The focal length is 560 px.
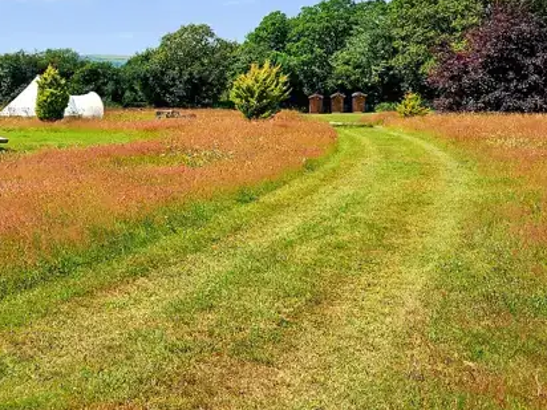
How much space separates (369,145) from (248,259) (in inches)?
640

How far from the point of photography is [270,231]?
10723mm

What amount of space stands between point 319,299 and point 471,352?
6.57 feet

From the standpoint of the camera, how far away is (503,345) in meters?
6.32

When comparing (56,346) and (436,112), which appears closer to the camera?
(56,346)

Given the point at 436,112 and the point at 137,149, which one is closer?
the point at 137,149

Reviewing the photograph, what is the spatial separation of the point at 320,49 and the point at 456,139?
161ft

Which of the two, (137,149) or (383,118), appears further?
(383,118)

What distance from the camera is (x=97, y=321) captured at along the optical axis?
6713mm

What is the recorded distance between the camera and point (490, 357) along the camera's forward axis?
605 cm

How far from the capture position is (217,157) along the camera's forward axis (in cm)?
1784

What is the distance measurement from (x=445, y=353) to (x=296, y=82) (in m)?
64.7

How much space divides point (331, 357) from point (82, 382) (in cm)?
249

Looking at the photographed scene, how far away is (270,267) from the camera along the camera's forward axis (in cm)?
868

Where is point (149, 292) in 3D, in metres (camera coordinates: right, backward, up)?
(-1.71, -7.68, -1.19)

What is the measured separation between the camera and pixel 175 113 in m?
48.8

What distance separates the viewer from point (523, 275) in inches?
327

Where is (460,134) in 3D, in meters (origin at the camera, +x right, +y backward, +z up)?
(7.60, -23.69, 2.94)

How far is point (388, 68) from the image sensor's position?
61549mm

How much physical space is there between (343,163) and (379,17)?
5258 centimetres

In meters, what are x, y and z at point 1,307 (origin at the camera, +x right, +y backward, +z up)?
(-3.48, -7.02, -1.31)

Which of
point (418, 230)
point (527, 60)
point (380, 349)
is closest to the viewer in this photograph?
point (380, 349)

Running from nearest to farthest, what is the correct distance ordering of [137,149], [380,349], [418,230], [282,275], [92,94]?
[380,349] → [282,275] → [418,230] → [137,149] → [92,94]
